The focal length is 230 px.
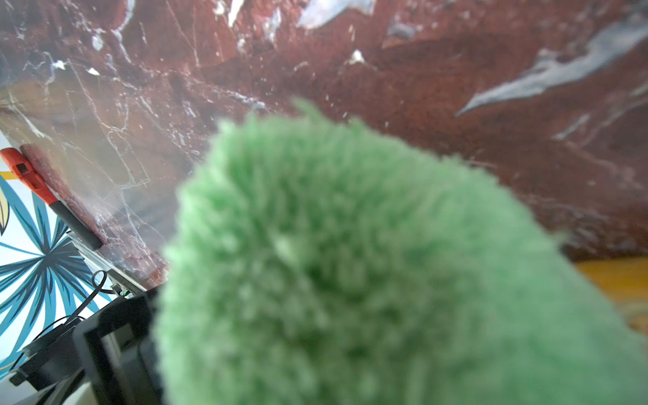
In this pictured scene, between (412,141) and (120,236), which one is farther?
(120,236)

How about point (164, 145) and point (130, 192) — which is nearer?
point (164, 145)

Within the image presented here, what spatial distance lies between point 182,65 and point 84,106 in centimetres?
14.9

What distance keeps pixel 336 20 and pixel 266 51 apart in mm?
30

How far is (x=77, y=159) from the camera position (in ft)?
0.858

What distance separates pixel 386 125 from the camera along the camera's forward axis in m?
0.077

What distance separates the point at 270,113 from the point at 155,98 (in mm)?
87

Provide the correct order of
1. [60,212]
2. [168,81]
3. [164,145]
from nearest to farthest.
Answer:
[168,81], [164,145], [60,212]

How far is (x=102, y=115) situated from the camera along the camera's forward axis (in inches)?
7.05

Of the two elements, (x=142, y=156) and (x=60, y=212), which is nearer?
(x=142, y=156)

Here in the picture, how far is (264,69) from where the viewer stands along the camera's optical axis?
9.1 centimetres

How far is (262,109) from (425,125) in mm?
67

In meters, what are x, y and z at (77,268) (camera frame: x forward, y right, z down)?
(0.575, -0.608, 0.164)

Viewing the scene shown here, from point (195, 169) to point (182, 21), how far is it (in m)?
0.075

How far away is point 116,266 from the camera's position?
420 mm

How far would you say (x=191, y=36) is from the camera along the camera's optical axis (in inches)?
3.99

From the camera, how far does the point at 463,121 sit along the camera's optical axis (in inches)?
2.62

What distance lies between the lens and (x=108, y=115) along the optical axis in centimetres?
17.5

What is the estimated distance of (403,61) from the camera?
6.7cm

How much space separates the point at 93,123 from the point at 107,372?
0.189m

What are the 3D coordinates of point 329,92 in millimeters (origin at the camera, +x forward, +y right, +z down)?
(82, 4, -36)

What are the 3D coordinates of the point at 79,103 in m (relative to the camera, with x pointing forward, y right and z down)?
(0.192, -0.202, -0.075)

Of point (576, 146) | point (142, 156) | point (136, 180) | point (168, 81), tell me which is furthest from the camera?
point (136, 180)
